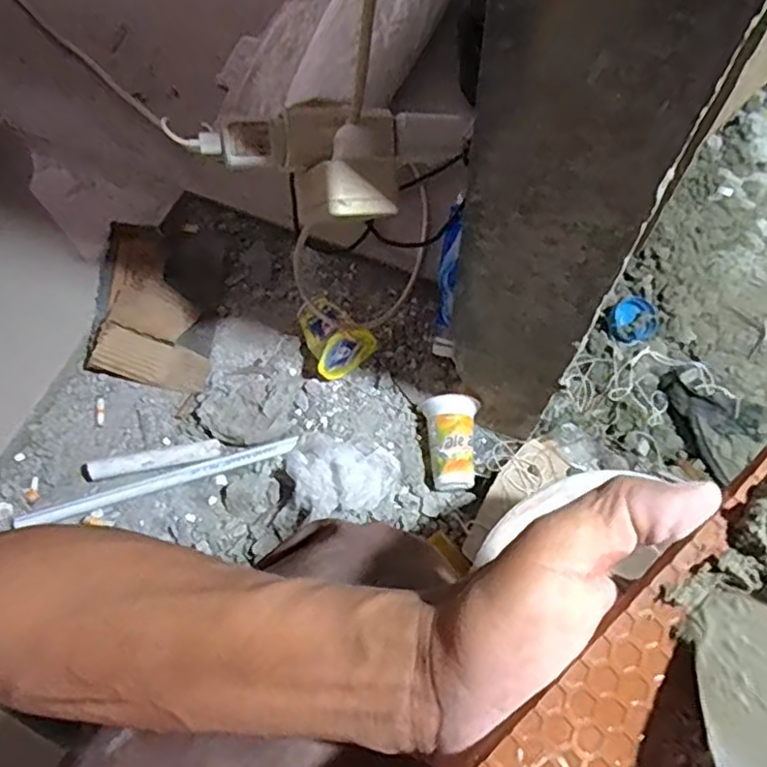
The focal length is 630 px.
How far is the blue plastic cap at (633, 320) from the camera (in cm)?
81.8
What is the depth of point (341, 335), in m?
0.71
